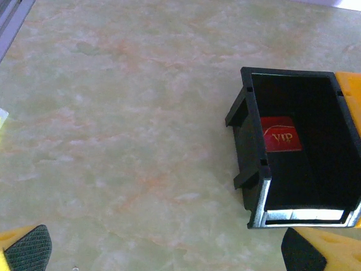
Sideways, where's the red VIP card at [282, 133] compared to the fingertips in mm?
Right: 161 mm.
Sideways, where's the black bin at [247, 160] compared to the fingertips in mm?
Right: 93 mm.
remaining end effector advance to the red VIP card at [282, 133] in mm?
240 mm.
How far forward, along the gripper's axis, is the black bin at [247, 160] from the tips of the jaws in mm?
172 mm.
